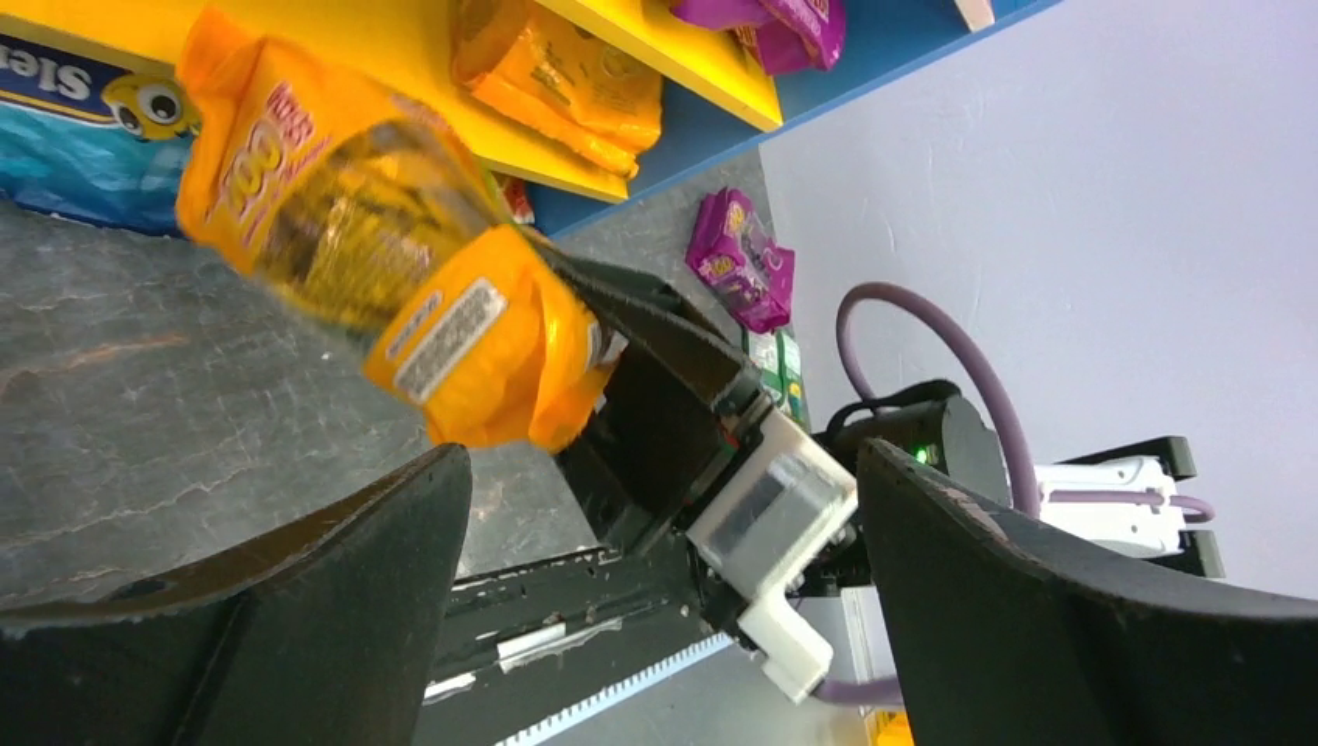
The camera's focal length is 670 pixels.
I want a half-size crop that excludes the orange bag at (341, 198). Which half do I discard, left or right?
Left.
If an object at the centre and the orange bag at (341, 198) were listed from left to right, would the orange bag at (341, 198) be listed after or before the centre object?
Before.
